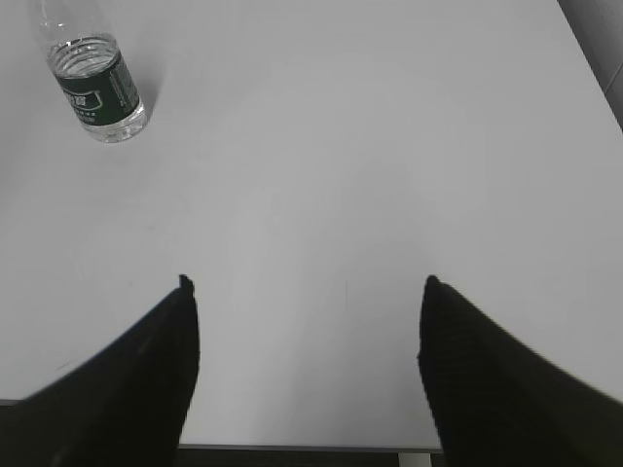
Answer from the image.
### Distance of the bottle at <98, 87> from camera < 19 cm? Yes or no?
No

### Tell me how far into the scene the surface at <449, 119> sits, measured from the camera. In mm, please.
475 mm

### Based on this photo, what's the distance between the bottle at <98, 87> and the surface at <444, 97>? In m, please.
0.328 m

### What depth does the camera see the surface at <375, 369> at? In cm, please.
32.8 cm

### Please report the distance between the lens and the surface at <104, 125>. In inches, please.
17.2 in

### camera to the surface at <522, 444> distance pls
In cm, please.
6.9 cm

